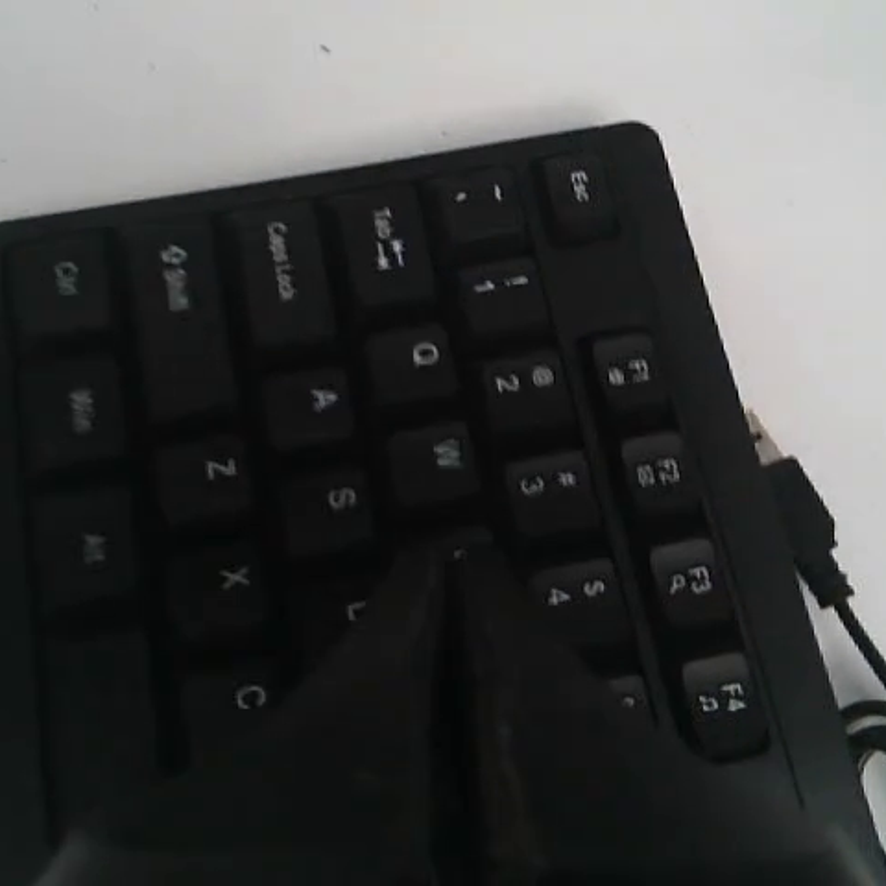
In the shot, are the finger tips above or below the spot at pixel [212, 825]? above
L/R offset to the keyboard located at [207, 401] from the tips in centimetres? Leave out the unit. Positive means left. 4.0
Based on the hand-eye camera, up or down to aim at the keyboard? up
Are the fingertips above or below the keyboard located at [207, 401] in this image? below
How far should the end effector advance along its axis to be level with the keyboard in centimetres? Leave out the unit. 4.5
